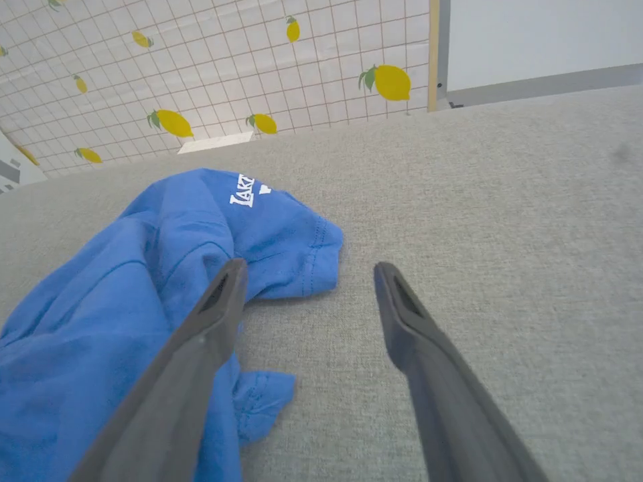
Operator: Camera distance of the garment at <92, 315>, in cm? Roughly is fine.
Robot: Maybe 14 centimeters.
Operator: I want to know how far the surface at <598, 304> is from the camera. [cm] Roughly is fine.
Robot: Roughly 17 centimeters from the viewpoint.
Operator: depth from camera for the surface at <207, 233>
[cm] Roughly is fine.
Robot: 19 centimeters.
Operator: Which is the closer of the two, the surface at <222, 101> or the surface at <411, 123>?
Robot: The surface at <411, 123>, it seems.
Operator: What's the depth of the surface at <384, 21> in this frame, in cm? Roughly is fine.
Robot: About 69 centimeters.
